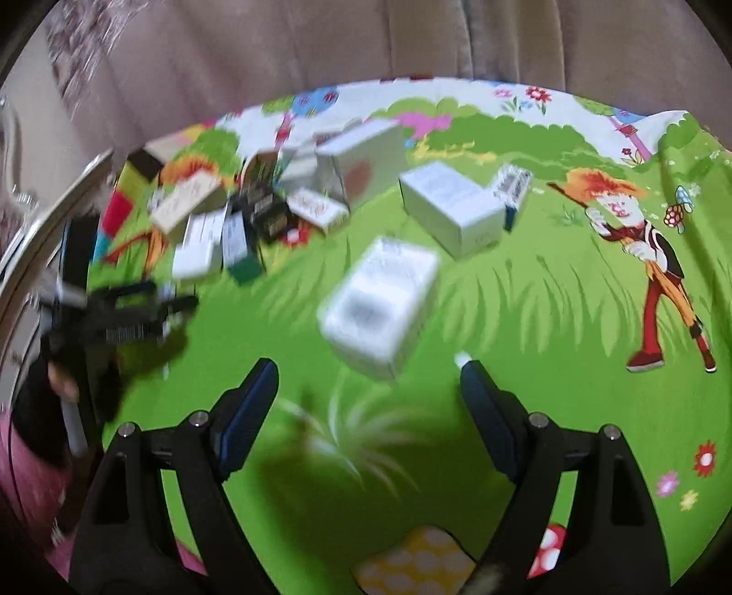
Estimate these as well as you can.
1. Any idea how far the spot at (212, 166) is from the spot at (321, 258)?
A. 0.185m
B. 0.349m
B
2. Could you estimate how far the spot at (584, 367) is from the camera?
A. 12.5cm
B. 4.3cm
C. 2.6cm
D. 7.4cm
A
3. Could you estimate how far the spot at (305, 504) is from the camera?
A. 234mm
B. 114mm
B
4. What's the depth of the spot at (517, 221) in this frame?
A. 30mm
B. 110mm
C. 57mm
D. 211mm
D
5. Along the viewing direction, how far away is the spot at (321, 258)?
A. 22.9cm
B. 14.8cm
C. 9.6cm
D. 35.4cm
A
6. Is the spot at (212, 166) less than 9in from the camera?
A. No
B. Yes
A
